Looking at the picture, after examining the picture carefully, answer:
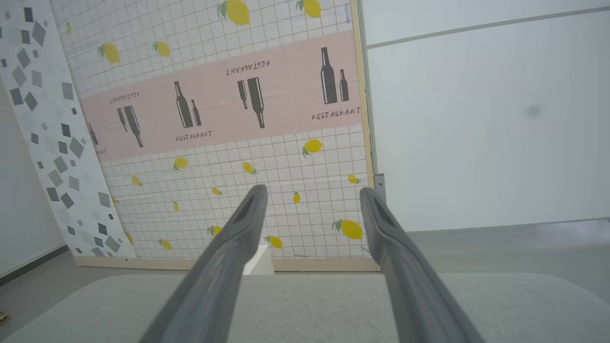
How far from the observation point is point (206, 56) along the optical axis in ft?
2.882

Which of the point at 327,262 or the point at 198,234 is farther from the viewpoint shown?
the point at 198,234

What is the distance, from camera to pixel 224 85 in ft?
2.938

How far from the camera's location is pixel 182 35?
0.873 m

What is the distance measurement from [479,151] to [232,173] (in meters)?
1.017

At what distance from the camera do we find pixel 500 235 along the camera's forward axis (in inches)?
40.14

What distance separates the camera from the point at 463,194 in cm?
100.3

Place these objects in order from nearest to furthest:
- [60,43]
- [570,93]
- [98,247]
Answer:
[570,93] → [60,43] → [98,247]

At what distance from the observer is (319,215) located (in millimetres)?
954

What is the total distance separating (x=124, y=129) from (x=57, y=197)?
0.729m

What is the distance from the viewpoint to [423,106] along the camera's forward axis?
0.948m

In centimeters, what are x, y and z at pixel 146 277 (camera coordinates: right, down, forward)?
(-40.5, 27.1, 58.5)

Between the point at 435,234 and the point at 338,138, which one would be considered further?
the point at 435,234

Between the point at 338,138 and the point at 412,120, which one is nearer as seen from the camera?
the point at 338,138

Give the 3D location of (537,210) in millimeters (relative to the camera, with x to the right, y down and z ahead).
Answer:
(968, 168, 957)

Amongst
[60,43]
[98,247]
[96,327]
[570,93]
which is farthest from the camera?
[98,247]

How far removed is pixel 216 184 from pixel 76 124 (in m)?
0.771

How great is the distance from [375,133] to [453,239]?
60.8cm

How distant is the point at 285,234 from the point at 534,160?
1051mm

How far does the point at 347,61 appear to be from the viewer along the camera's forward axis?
0.793 m

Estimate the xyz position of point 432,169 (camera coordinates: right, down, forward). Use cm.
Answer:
(53.9, -0.3, 100.2)

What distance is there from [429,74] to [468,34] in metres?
0.186

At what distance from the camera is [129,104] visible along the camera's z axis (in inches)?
39.07
